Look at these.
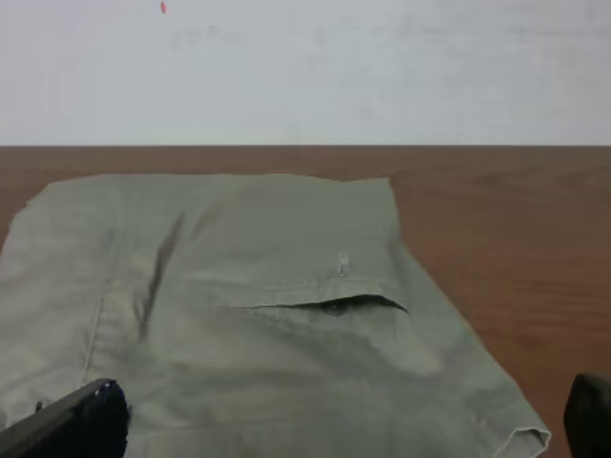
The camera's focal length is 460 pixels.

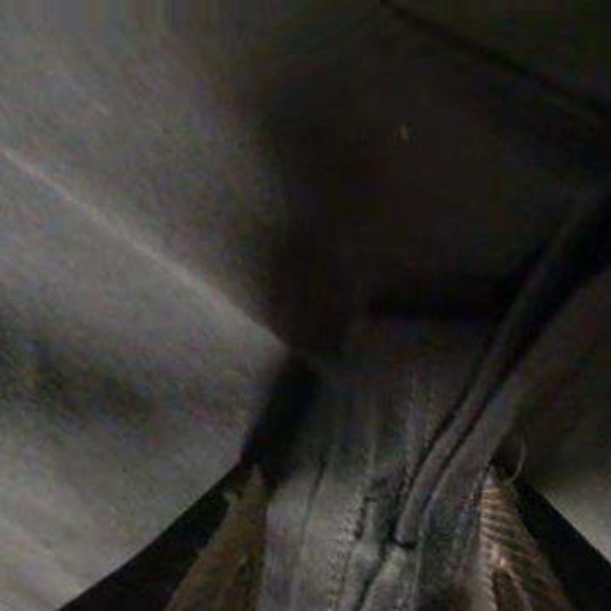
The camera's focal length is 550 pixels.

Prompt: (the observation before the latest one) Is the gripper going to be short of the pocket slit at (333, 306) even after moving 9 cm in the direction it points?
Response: yes

